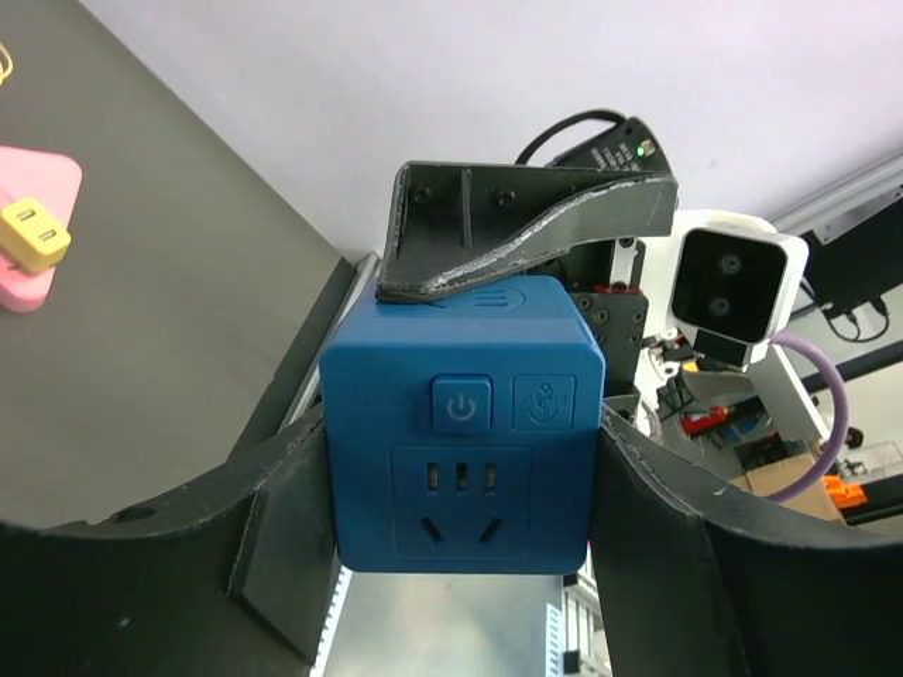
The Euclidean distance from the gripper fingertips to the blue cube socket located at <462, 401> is 1.4 inches.
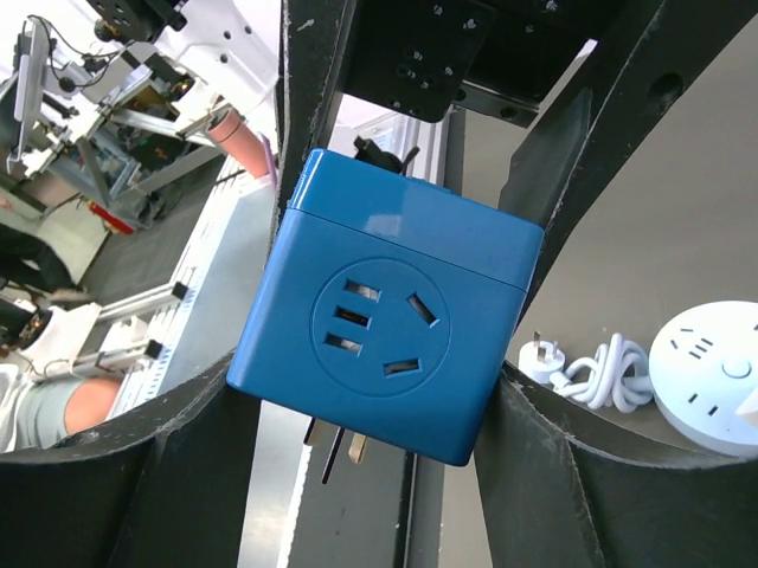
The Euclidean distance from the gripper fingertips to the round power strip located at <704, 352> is 10.9 inches.
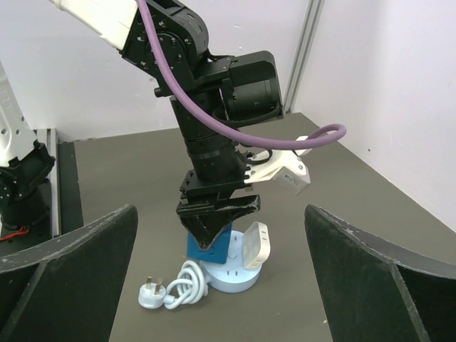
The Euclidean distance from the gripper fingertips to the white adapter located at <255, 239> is 11.5 inches.
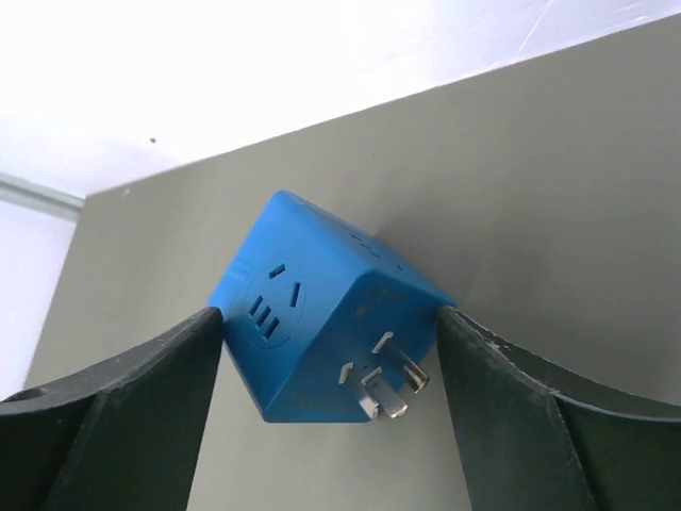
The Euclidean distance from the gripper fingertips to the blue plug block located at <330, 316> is 1.5 inches.
